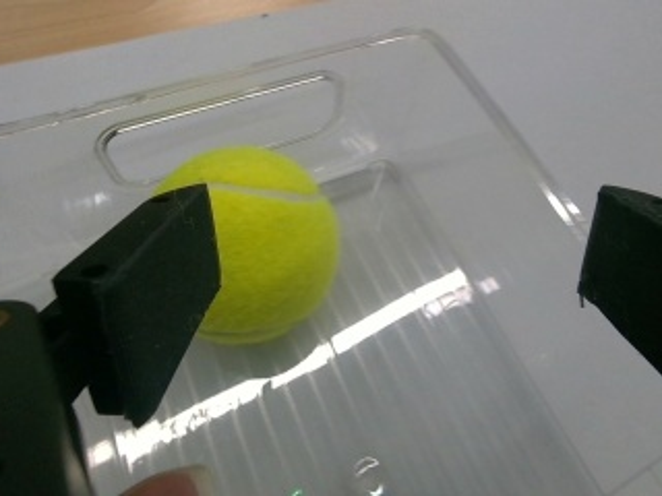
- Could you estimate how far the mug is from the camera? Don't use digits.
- no mug in this image
- The yellow tennis ball is it farther from camera than point 334,112?
- no
